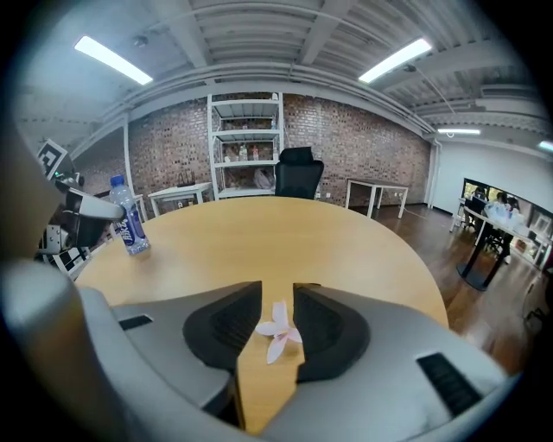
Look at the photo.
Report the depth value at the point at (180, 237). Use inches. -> Its depth is about 14.3 in.
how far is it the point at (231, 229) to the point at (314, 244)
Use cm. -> approx 26.5 cm
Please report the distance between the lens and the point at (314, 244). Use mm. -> Around 312 mm.
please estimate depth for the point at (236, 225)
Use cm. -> It's 43.8 cm away.
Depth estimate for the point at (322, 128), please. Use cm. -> Approximately 203.9 cm.
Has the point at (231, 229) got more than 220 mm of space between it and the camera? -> yes
